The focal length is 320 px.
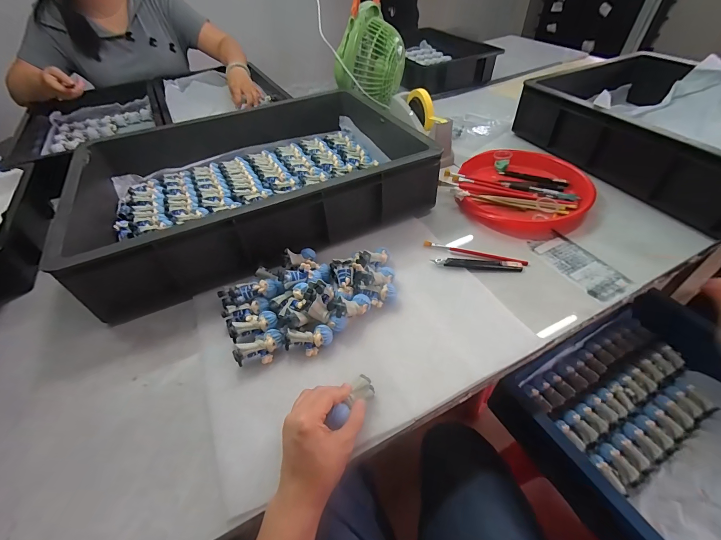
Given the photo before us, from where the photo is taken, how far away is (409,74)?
40.75 inches

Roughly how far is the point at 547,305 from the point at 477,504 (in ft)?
0.978

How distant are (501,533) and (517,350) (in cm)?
24.7

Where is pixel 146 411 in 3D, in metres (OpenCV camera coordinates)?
(-0.256, 0.169, 0.388)

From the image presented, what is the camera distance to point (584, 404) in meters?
0.584

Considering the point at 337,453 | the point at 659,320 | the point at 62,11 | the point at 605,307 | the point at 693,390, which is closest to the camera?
the point at 337,453

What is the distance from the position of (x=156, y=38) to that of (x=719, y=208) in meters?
1.457

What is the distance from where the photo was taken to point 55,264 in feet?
1.285

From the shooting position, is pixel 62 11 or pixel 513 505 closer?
pixel 513 505

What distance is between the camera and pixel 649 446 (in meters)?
0.525

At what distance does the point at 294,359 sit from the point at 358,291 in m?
0.128

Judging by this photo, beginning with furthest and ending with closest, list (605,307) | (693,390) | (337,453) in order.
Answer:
(693,390)
(605,307)
(337,453)

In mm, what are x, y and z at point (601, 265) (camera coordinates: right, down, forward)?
(385, -8, 517)

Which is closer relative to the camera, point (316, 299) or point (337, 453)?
point (337, 453)

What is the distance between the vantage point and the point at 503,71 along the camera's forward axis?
1122mm

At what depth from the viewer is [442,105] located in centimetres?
108.4

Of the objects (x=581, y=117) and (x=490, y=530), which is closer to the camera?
(x=490, y=530)

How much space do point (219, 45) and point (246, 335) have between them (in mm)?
1075

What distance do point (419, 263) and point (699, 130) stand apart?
700mm

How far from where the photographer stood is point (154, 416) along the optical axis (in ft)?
1.260

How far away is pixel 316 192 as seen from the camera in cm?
48.8

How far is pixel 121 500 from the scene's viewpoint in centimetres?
32.7

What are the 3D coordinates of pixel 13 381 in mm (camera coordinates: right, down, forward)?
(-450, 145, 420)
